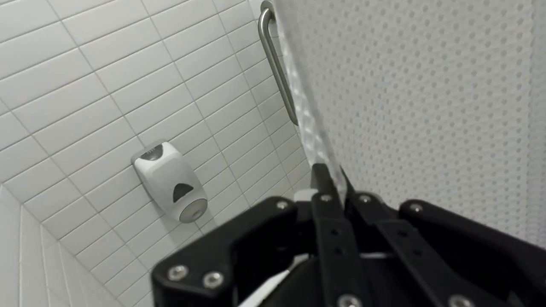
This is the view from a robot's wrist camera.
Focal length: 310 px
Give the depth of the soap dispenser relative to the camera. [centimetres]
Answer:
103.4 centimeters
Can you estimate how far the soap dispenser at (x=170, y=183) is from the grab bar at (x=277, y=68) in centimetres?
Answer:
58.0 centimeters
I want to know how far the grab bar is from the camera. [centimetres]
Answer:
120.2 centimeters
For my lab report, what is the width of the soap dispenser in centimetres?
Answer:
16.1 centimeters
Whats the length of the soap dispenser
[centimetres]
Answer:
30.9 centimeters
